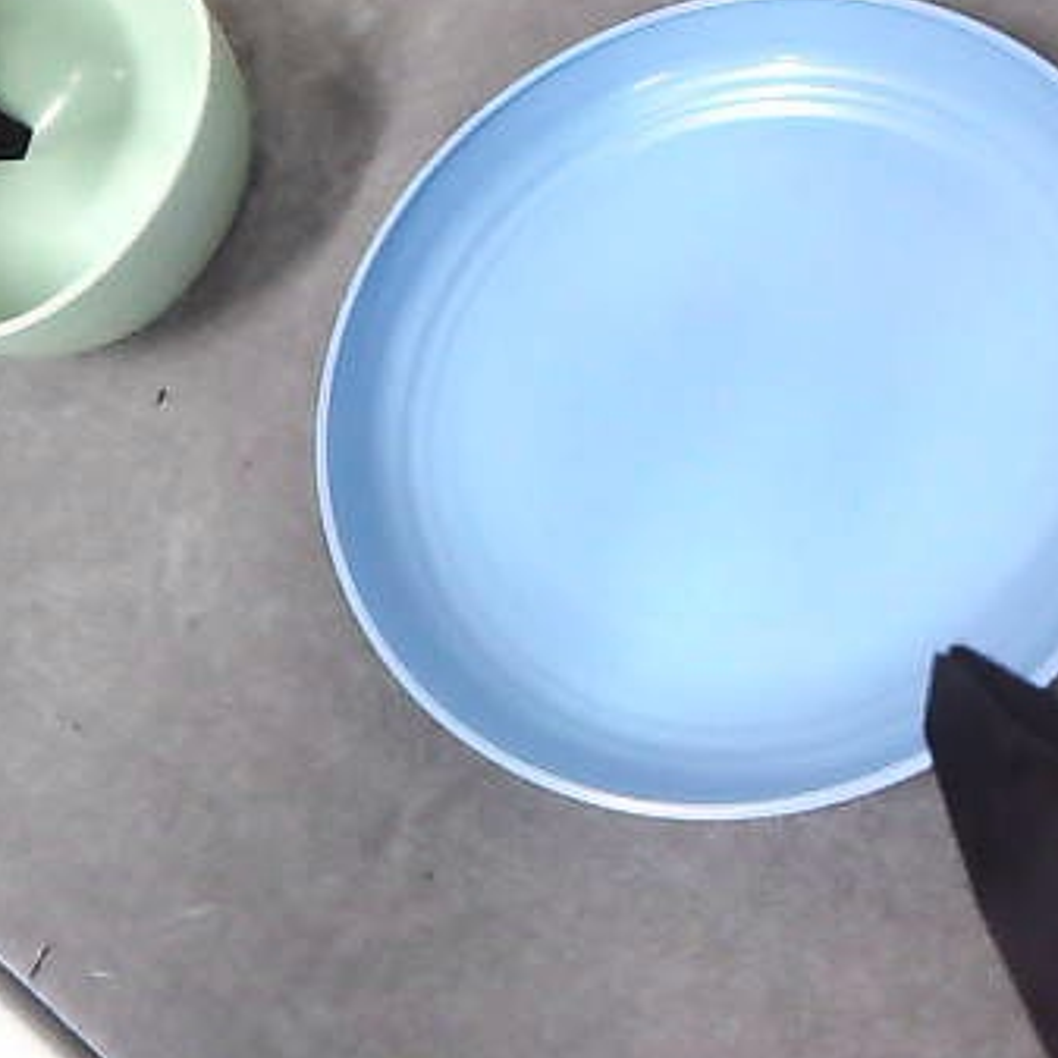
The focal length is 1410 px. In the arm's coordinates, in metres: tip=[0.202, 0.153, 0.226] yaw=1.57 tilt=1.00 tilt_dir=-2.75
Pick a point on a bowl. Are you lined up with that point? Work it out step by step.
Bowl: pixel (51, 252)
Going straight down, the gripper lands at: (939, 969)
Gap right in the picture ≈ -0.235 m
Gap up in the picture ≈ 0.224 m
Picture right, in the arm's axes = (cos(yaw), sin(yaw)) = (cos(1.57), sin(1.57)) = (0.001, 1.000)
Picture up, in the arm's axes = (-sin(yaw), cos(yaw)) = (-1.000, 0.001)
Move = gap right × picture right + gap up × picture up = -0.235 × (0.001, 1.000) + 0.224 × (-1.000, 0.001) = (-0.224, -0.235) m
New position = tip + move = (0.202, 0.153) + (-0.224, -0.235) = (-0.022, -0.082) m
Distance to move = √((-0.224)² + (-0.235)²) = 0.325 m
Lined up (within 0.02 m)? 0.325 ≥ 0.02, so no
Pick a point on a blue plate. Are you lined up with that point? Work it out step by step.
Blue plate: pixel (755, 384)
Going straight down, the gripper lands at: (939, 969)
Gap right in the picture ≈ -0.017 m
Gap up in the picture ≈ 0.126 m
Picture right, in the arm's axes = (cos(yaw), sin(yaw)) = (cos(1.57), sin(1.57)) = (0.001, 1.000)
Picture up, in the arm's axes = (-sin(yaw), cos(yaw)) = (-1.000, 0.001)
Move = gap right × picture right + gap up × picture up = -0.017 × (0.001, 1.000) + 0.126 × (-1.000, 0.001) = (-0.126, -0.017) m
New position = tip + move = (0.202, 0.153) + (-0.126, -0.017) = (0.076, 0.136) m
Distance to move = √((-0.126)² + (-0.017)²) = 0.127 m
Lined up (within 0.02 m)? 0.127 ≥ 0.02, so no
